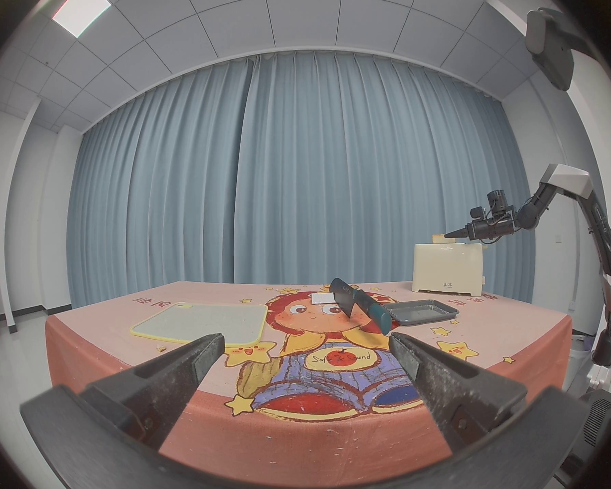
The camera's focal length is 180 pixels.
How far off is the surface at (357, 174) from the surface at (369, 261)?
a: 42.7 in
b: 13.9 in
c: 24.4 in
c
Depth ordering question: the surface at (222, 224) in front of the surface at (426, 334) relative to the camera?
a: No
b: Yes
a
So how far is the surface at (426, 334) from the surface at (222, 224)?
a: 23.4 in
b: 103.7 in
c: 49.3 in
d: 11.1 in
c
